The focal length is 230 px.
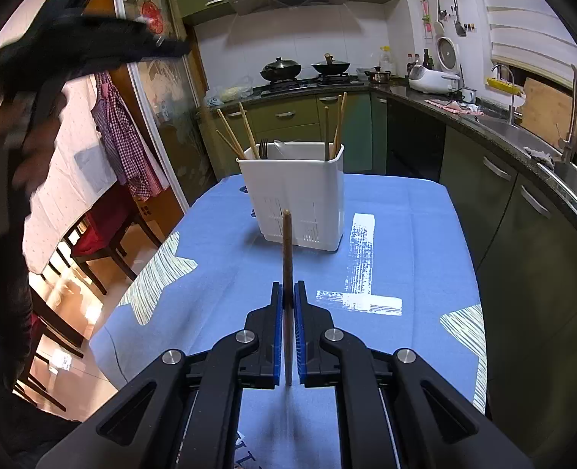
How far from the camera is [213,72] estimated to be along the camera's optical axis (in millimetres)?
1678

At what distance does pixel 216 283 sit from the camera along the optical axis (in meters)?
0.363

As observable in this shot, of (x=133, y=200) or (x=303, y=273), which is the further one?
(x=133, y=200)

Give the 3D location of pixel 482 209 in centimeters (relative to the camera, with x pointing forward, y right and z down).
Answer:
(61.2, 68.7, -8.7)

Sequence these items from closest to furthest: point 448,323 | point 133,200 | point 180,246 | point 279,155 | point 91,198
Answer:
point 448,323 → point 279,155 → point 180,246 → point 91,198 → point 133,200

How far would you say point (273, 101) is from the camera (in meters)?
1.447

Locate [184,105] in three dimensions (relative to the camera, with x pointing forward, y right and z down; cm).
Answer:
(136.4, -73.8, -92.5)

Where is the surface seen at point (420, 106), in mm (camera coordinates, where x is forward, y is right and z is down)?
(839, 612, -593)

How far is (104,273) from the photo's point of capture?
1576 mm

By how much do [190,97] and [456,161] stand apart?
1763mm

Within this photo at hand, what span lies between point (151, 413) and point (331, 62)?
1856mm

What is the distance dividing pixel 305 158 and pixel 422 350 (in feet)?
1.005

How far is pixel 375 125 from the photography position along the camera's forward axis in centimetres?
150.3

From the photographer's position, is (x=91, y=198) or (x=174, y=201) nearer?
(x=91, y=198)

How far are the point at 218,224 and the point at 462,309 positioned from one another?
1.566 ft

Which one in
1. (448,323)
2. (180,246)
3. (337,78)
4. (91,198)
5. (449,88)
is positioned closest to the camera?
(448,323)

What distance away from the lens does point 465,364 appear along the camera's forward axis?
7.46 inches

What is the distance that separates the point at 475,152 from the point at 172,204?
1.539m

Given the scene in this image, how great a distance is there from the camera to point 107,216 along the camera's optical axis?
3.497 ft

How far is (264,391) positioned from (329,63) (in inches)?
72.83

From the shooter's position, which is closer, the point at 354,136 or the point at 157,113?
the point at 157,113

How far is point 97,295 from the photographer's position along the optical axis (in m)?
1.391

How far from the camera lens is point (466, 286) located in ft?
0.882
